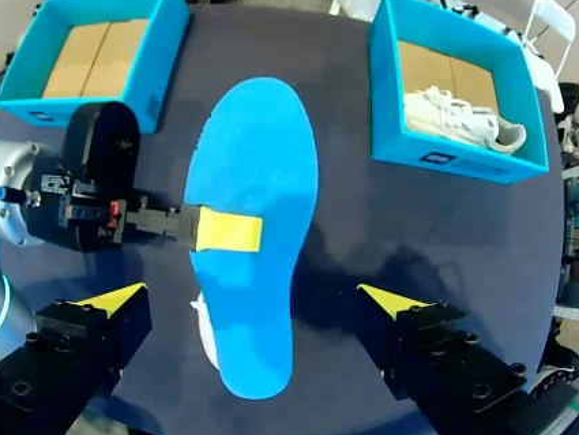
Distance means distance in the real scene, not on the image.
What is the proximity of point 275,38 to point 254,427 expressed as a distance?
2.608 ft

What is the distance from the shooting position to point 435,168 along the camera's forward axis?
1.642 feet

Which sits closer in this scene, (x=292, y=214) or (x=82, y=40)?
(x=292, y=214)

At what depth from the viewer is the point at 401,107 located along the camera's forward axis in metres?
0.37

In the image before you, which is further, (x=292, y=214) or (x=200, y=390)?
(x=200, y=390)

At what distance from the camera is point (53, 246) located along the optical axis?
1.478 feet

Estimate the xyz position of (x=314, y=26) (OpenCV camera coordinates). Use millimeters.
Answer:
(65, -406, 520)

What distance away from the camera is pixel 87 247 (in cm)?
15.7

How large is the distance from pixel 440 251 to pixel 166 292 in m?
0.52

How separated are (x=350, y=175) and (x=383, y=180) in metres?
0.07

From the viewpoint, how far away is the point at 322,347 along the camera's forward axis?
48.3 cm

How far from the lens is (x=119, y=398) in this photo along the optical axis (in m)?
0.44

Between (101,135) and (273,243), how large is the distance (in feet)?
0.46

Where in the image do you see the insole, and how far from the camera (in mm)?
(256, 171), 186 mm

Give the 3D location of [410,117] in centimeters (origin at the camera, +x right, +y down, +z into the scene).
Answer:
(21.7, -16.6, 45.0)

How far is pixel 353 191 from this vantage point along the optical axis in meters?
0.50

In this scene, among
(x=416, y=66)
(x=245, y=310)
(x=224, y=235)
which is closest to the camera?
(x=224, y=235)

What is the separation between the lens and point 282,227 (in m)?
0.19
